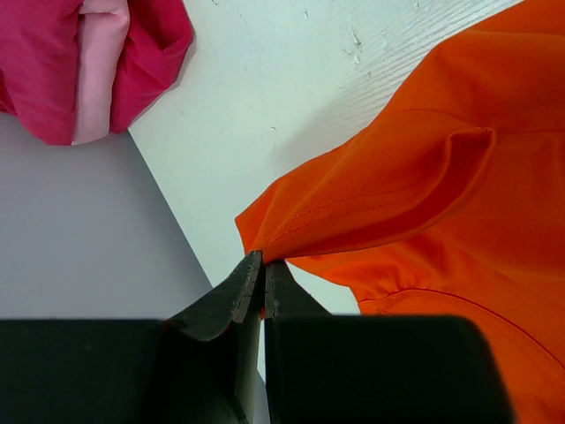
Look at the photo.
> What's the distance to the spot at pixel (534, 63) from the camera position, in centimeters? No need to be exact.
It's about 17 cm away.
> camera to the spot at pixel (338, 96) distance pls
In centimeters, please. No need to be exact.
I'd estimate 25 cm.
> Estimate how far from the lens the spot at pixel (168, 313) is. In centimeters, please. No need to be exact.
It's 42 cm away.
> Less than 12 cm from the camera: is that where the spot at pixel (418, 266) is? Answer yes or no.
no
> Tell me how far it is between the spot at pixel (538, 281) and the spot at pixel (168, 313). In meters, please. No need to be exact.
About 0.37 m.
